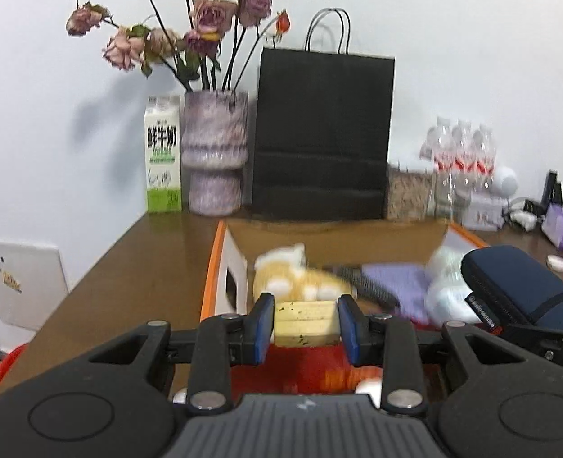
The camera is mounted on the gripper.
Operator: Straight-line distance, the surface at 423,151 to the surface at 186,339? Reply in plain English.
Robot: Straight-line distance, the surface at 423,151 to the surface at 186,339: 73.9 centimeters.
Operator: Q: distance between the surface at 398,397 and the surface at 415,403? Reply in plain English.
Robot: The Euclidean distance from the surface at 398,397 to the surface at 415,403 measures 0.4 centimeters.
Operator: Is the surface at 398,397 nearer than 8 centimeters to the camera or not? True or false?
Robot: true
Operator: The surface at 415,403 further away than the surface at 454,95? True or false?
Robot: false
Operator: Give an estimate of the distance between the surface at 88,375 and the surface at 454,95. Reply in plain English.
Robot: In the real scene, the surface at 88,375 and the surface at 454,95 are separated by 82.8 centimeters, point to point.
